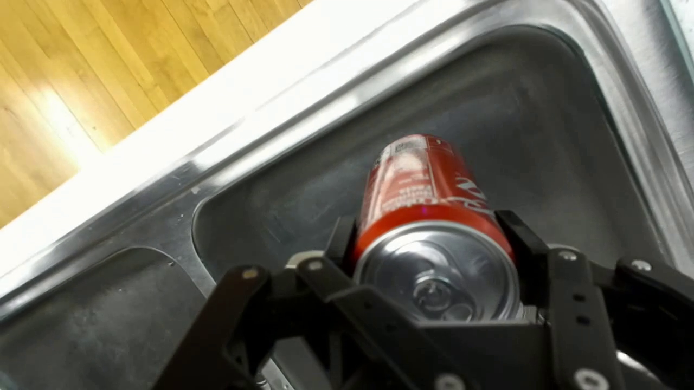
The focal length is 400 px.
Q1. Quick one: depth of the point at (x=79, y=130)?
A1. about 54.2 in

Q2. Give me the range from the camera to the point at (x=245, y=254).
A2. about 17.1 in

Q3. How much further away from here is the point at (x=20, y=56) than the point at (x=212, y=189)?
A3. about 38.1 in

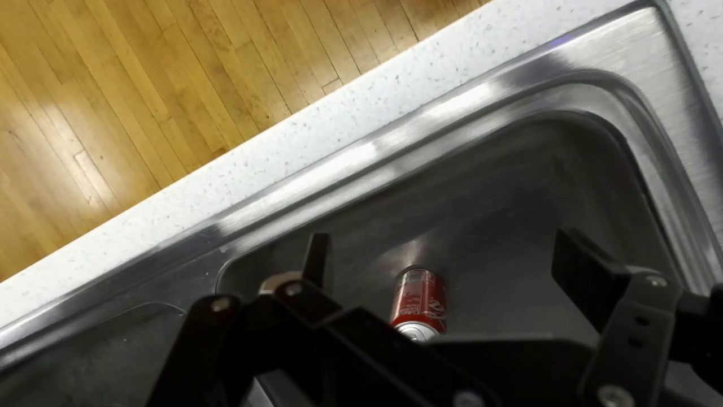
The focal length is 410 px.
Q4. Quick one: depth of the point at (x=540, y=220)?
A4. about 16.7 in

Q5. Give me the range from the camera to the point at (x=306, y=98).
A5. about 46.3 in

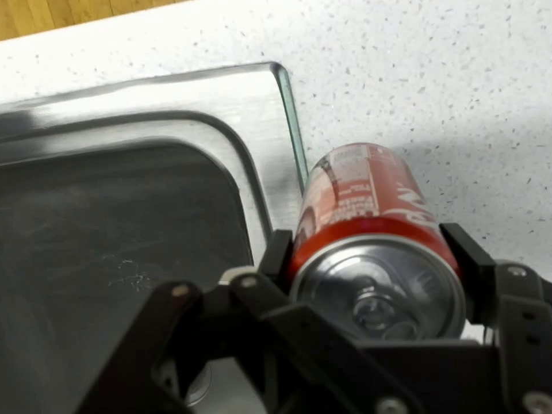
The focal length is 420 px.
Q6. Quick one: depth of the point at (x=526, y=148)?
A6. about 9.6 in

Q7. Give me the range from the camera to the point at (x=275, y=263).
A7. about 5.6 in

